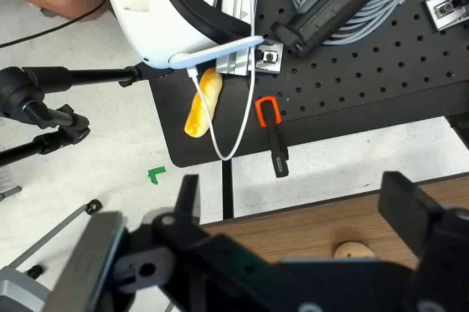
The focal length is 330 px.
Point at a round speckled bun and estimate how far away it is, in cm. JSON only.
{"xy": [354, 250], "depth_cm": 48.3}
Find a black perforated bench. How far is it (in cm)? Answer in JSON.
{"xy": [354, 80], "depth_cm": 44.0}
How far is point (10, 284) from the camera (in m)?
0.625
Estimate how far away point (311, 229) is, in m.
0.512
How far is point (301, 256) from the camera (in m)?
0.526
